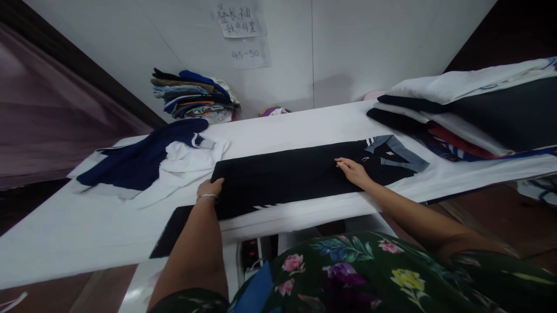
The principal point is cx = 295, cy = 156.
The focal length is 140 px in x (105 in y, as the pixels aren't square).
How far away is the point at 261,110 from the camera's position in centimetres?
136.2

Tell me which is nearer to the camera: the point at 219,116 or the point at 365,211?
the point at 365,211

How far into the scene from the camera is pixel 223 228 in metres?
0.377

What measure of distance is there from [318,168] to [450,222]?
328mm

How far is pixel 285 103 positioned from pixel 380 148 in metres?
1.180

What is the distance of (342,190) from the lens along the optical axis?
1.409 ft

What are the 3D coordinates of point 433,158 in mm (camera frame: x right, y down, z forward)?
(495, 9, 484)

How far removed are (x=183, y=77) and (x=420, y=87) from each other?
141.5 cm

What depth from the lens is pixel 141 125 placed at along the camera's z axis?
1.423 metres

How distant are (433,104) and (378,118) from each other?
242 mm

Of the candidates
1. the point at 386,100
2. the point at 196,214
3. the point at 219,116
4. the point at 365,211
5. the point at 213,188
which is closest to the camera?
the point at 196,214

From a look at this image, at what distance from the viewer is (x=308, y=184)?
0.442 m

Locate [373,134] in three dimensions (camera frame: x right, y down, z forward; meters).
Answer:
(0.359, -0.137, 0.620)

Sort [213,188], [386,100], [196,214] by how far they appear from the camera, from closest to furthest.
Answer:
[196,214] < [213,188] < [386,100]

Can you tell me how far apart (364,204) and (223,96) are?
1226mm

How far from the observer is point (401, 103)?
22.65 inches

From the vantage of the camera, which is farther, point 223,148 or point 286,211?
point 223,148

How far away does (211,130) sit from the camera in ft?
2.561

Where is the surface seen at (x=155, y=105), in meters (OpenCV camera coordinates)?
(-1.220, -0.601, 1.178)

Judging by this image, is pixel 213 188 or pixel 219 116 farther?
pixel 219 116

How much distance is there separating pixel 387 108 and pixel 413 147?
27.5 centimetres

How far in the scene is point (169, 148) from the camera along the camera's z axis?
1.855ft

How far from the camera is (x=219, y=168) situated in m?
0.513
